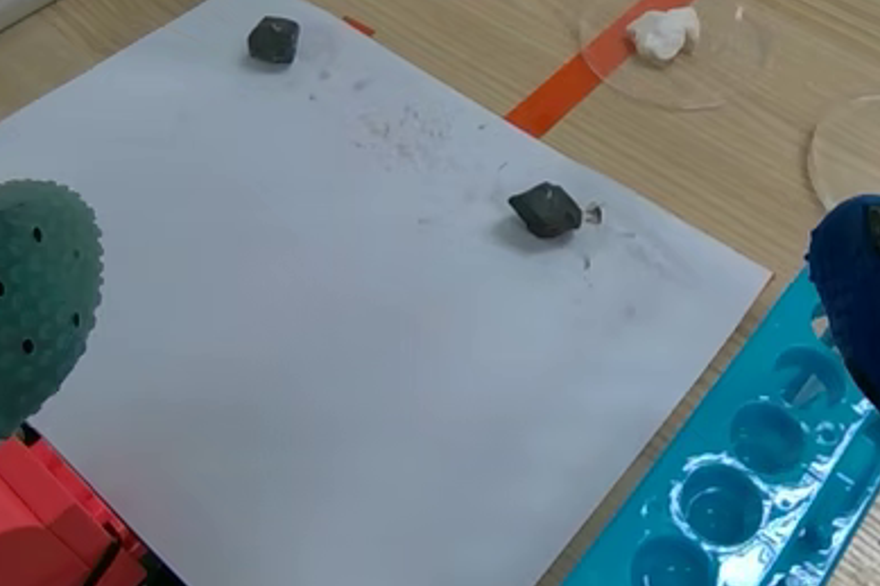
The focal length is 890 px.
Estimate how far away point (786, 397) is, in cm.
28.7
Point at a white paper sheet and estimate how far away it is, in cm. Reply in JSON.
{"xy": [358, 401], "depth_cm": 30.2}
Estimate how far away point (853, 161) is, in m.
0.383
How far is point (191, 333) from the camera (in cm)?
31.5
